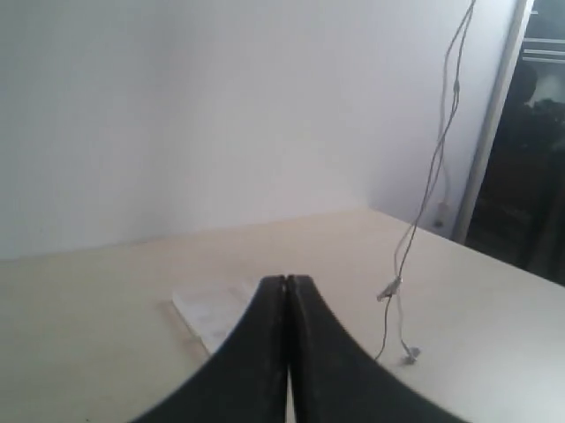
Depth-wise, of the point at [214, 225] and the point at [361, 174], the nearer is the point at [214, 225].
Between the point at [503, 392] and the point at [22, 370], the one that lies farther from the camera is the point at [503, 392].
The image puts the point at [362, 154] at a depth of 42.4 in.
Weighing the point at [226, 108] against the point at [542, 195] for camera distance, the nearer is the point at [226, 108].
The distance separating the point at [226, 108] and the point at [503, 392] is roughly 23.2 in.
